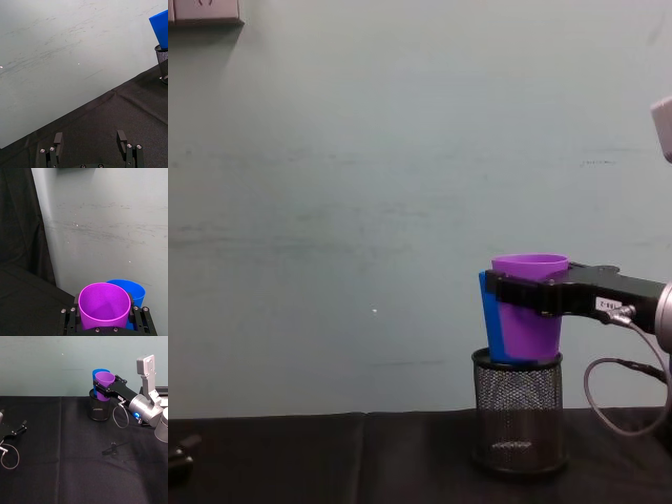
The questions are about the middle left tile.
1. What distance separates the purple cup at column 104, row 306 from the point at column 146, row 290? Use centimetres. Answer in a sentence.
Measured point to point, the purple cup at column 104, row 306 and the point at column 146, row 290 are 53 centimetres apart.
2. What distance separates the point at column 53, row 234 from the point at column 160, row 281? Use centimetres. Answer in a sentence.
Measured point to point, the point at column 53, row 234 and the point at column 160, row 281 are 69 centimetres apart.
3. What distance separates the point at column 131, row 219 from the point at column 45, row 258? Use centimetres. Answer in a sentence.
Measured point to point, the point at column 131, row 219 and the point at column 45, row 258 are 61 centimetres apart.
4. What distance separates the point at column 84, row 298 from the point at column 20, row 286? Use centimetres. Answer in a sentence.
Measured point to point, the point at column 84, row 298 and the point at column 20, row 286 are 47 centimetres apart.
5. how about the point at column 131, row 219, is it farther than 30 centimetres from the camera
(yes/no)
Yes.
